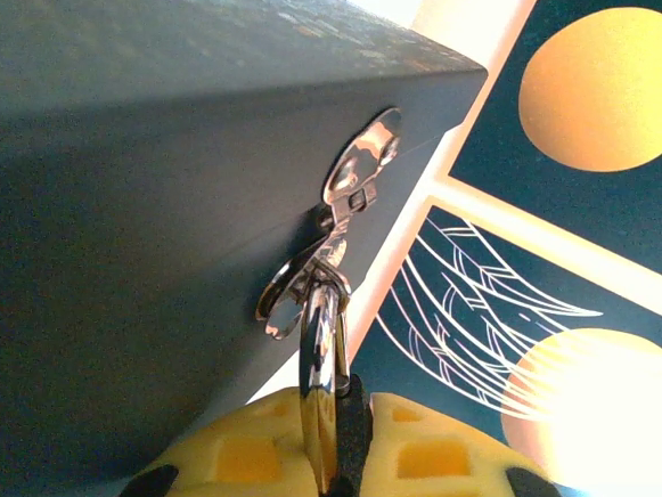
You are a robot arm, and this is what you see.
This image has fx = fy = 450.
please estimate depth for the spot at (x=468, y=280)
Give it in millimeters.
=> 601 millimeters.
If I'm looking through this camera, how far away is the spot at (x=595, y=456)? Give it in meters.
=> 0.591 meters.
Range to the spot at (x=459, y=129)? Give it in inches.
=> 22.3 inches.
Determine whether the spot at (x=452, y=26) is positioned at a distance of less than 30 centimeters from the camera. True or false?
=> False.
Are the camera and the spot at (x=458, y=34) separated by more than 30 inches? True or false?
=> False.
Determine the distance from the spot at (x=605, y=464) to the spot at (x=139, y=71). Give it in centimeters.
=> 72.8 centimeters.
